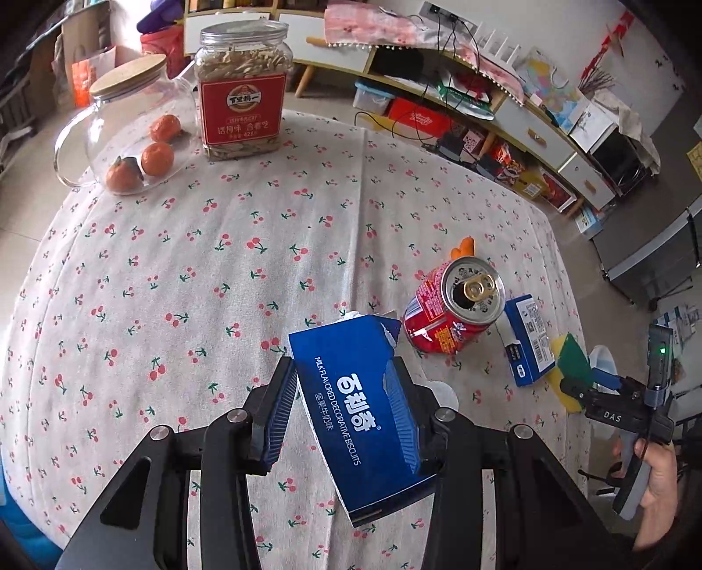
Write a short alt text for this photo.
Gripper reaching for a blue biscuit box on a table
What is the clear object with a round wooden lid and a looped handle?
A glass pitcher
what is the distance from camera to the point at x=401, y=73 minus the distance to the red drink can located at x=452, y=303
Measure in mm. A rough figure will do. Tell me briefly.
Roughly 616 mm farther from the camera.
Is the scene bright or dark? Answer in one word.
Bright
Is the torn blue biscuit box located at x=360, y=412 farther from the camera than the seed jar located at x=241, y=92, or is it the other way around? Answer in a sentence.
The seed jar is the more distant one.
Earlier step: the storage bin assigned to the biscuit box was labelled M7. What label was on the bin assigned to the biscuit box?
M7
